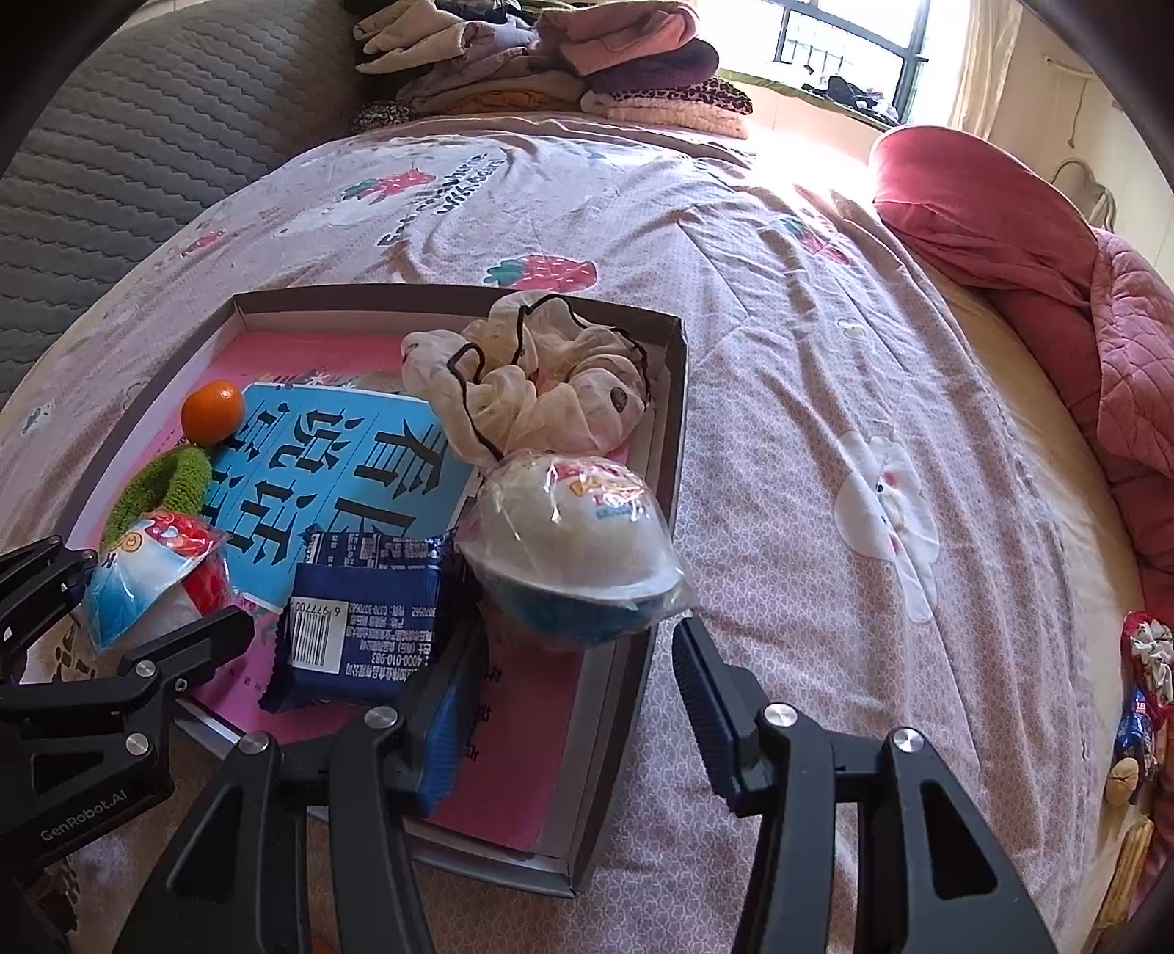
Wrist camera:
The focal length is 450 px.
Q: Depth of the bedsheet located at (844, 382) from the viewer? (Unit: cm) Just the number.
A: 22.3
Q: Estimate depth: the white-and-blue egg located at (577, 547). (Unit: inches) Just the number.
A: 3.6
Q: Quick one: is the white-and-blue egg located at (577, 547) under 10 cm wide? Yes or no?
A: yes
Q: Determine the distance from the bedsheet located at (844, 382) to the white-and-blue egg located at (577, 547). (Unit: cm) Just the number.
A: 22.0
